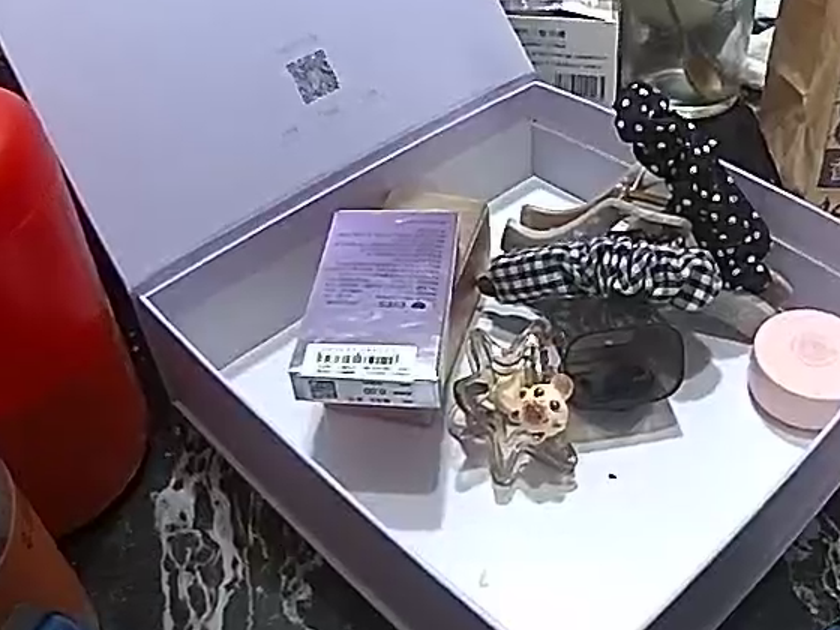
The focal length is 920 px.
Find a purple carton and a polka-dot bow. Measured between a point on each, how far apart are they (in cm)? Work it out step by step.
Purple carton: at (384, 300), depth ~ 32.5 cm
Polka-dot bow: at (692, 180), depth ~ 33.8 cm
Gap in the image plane ~ 12.5 cm
Depth gap = 33.8 - 32.5 = 1.3 cm
Distance = sqrt(gap in the image plane**2 + depth gap**2) = sqrt(12.5**2 + 1.3**2) = 12.6 cm
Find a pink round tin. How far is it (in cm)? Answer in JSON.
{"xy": [812, 363], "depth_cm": 33.4}
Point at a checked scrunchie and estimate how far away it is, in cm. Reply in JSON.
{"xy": [594, 270], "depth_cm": 35.0}
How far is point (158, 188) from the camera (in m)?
0.340
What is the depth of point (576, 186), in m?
0.450
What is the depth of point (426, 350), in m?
0.307
